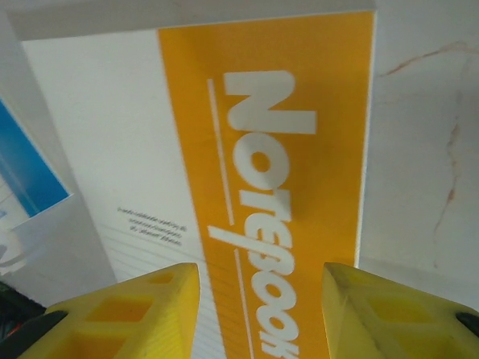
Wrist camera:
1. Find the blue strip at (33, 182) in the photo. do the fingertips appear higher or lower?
lower
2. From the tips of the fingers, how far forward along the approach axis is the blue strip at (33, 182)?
0.089 m
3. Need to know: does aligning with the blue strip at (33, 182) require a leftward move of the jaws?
yep
